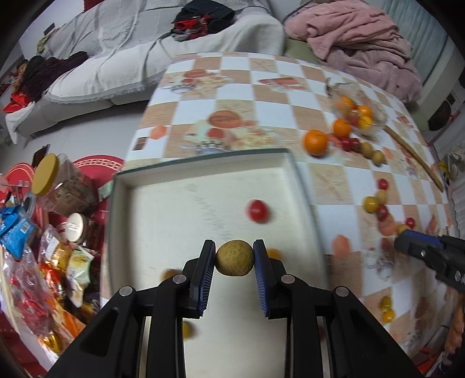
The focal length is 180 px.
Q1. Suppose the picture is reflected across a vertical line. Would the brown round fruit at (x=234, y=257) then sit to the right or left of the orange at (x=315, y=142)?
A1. Right

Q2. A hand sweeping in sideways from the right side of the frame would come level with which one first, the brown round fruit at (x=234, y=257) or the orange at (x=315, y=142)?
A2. The orange

